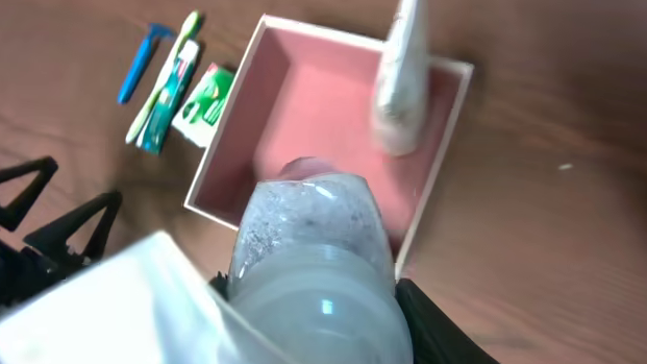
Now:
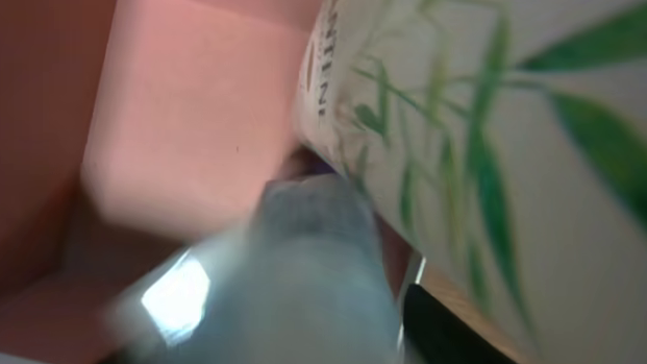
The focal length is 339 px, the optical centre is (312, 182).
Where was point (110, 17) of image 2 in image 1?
[281, 81]
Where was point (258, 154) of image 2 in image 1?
[348, 157]
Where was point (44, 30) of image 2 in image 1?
[259, 84]
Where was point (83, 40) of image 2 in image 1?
[269, 91]
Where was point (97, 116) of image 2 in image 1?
[264, 130]
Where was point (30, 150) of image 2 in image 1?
[240, 138]
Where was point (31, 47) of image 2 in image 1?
[254, 91]
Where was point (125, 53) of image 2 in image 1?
[284, 99]
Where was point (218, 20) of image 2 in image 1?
[335, 84]
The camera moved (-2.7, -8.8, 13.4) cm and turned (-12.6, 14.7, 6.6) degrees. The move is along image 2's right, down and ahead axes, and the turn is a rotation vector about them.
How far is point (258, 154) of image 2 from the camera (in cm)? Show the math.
In image 1: (348, 157)
Lens distortion: small
Corrected for the turn = (348, 157) rotated by (12.6, -14.7, -6.6) degrees = (252, 80)
Disparity in y = 80 - 154 = -74 px
Pixels from centre = 80 - 182 = -102 px
Depth = (focal length * move down - pixels from centre * move ahead) / disparity = (339 * (-8.8) - (-102) * 13.4) / (-74) = (-2983.2 - (-1366.8)) / (-74) = -1616.4 / (-74) = 21.8 cm
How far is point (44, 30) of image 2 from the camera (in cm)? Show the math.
In image 1: (259, 84)
Lens distortion: small
Corrected for the turn = (259, 84) rotated by (12.6, -14.7, -6.6) degrees = (135, -3)
Disparity in x = 135 - 44 = 91 px
Pixels from centre = 135 - 312 = -177 px
Depth = (focal length * move right - pixels from centre * move ahead) / disparity = (339 * (-2.7) - (-177) * 13.4) / 91 = (-915.3 - (-2371.8)) / 91 = 1456.5 / 91 = 16.0 cm
